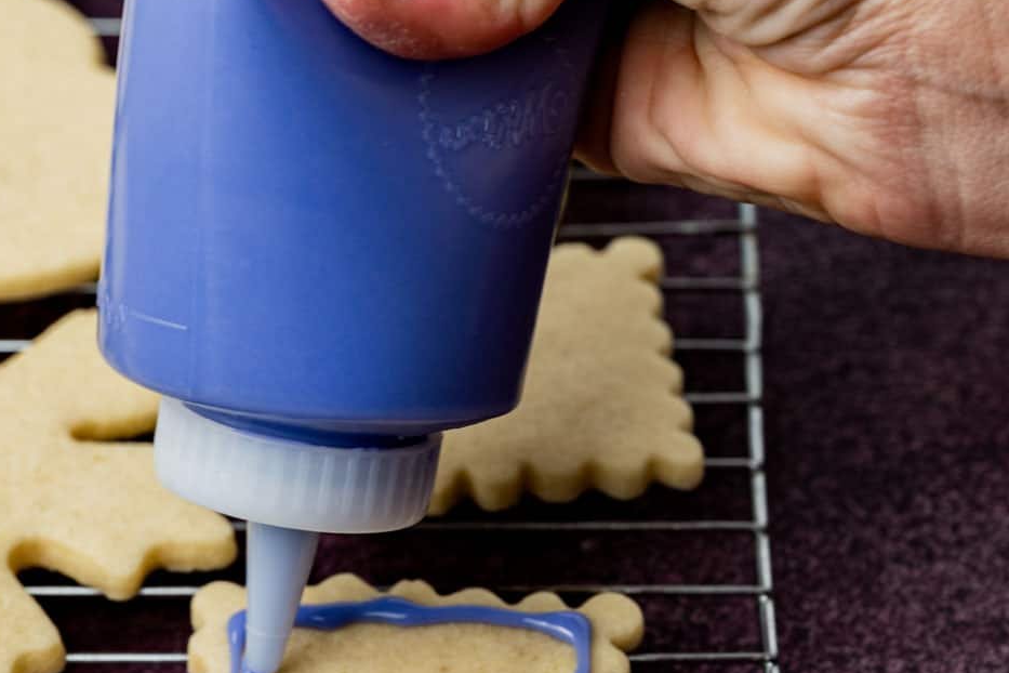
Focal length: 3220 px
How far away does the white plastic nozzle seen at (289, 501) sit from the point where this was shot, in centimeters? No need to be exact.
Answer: About 48 cm.
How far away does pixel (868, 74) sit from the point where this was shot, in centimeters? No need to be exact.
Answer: About 51 cm.
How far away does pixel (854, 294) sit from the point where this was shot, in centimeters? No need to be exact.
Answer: About 62 cm.
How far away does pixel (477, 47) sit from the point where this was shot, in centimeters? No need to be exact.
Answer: About 46 cm.
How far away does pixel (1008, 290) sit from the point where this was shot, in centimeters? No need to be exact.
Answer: About 62 cm.
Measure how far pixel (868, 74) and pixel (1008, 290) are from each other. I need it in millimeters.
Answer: The distance is about 126 mm.
